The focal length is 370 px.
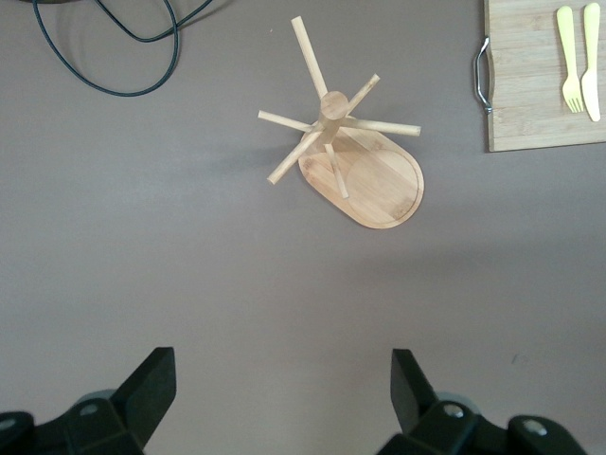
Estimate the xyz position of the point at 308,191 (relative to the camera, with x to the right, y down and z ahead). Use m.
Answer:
(0.004, -0.067, 0.608)

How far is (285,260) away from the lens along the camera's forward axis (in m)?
0.621

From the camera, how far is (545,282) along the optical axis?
62.2 centimetres

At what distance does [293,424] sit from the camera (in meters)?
0.655

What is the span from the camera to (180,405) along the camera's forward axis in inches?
25.68

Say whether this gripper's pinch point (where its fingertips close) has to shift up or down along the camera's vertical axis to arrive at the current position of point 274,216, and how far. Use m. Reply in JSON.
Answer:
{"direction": "up", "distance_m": 0.087}

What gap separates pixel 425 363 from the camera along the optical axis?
640 mm

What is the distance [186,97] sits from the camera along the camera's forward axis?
0.593 metres

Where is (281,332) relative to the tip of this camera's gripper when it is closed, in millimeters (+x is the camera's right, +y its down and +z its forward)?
(-32, 112, 471)

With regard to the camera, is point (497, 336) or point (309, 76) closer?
point (309, 76)

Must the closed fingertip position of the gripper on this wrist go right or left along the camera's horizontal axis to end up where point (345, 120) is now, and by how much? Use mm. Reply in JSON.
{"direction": "right", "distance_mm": 49}

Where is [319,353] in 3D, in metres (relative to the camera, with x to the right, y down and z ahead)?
(0.024, 0.212, 0.639)

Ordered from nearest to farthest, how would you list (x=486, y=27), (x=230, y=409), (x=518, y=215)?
1. (x=486, y=27)
2. (x=518, y=215)
3. (x=230, y=409)

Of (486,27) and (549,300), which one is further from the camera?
(549,300)

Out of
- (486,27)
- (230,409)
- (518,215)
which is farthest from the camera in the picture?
(230,409)

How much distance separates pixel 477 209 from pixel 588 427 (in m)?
0.444

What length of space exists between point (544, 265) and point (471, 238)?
137mm

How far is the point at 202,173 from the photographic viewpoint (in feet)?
1.989

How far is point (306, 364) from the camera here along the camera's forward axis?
64.2cm

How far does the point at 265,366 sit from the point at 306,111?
0.439m

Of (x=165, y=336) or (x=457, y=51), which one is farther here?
(x=165, y=336)

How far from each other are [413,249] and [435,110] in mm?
230

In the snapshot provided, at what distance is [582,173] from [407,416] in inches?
25.74

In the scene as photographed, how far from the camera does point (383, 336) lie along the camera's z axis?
2.082 ft

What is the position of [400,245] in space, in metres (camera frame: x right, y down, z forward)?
(0.158, 0.024, 0.617)

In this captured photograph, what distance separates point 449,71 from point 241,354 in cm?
58.5

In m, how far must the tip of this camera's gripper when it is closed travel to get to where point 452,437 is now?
0.086
